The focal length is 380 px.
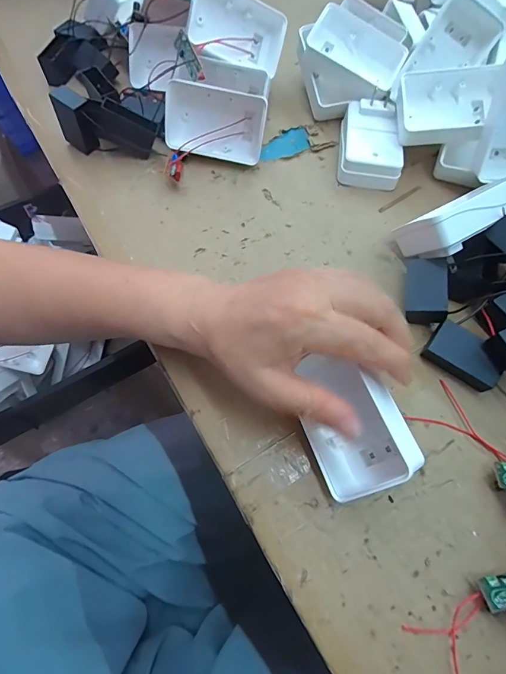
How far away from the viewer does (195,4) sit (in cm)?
32.6

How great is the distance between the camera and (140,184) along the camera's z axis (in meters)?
0.343

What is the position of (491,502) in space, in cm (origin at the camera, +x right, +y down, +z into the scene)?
(15.0, 10.4, 24.0)

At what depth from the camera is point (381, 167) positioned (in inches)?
13.02

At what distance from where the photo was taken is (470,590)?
218 millimetres

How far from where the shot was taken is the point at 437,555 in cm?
22.7

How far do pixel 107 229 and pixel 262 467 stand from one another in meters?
0.231

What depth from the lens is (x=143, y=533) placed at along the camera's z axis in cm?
38.7

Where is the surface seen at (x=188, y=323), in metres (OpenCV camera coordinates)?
(-0.038, -0.008, 0.221)

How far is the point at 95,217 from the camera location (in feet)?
1.060

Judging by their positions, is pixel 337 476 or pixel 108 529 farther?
pixel 108 529

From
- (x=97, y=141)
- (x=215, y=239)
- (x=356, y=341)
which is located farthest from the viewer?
(x=97, y=141)

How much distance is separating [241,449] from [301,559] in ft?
0.235

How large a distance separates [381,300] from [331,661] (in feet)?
0.637

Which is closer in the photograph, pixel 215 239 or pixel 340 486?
pixel 340 486

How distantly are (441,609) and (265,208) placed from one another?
0.309 metres

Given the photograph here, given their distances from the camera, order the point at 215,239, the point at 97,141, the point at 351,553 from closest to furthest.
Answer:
the point at 351,553 < the point at 215,239 < the point at 97,141

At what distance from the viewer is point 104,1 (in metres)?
0.381

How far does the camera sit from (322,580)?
8.67 inches

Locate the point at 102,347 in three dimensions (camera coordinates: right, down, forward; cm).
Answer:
(-21.9, 1.5, 54.7)

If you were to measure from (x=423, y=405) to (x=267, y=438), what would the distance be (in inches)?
4.39

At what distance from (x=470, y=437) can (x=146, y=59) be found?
1.493 ft

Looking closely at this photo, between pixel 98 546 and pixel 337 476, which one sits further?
pixel 98 546
